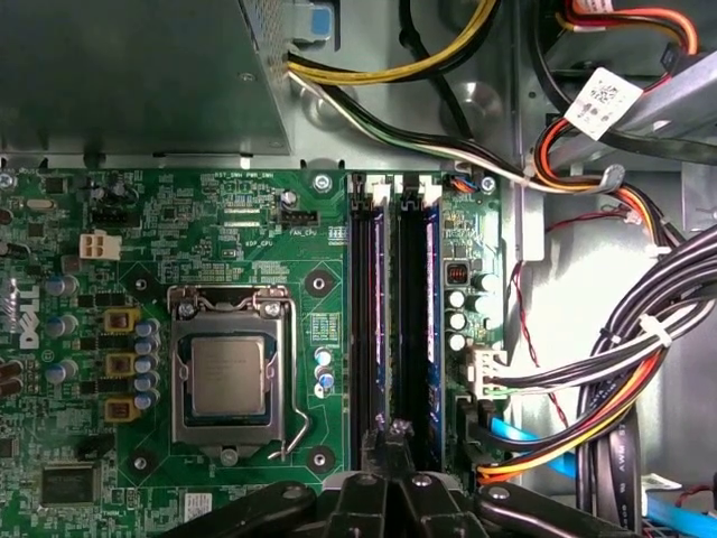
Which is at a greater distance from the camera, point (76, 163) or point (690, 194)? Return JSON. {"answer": "point (76, 163)"}
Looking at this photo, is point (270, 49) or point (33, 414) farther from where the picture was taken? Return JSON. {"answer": "point (33, 414)"}
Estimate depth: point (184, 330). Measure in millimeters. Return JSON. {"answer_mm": 183}
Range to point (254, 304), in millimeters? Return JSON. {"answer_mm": 187}
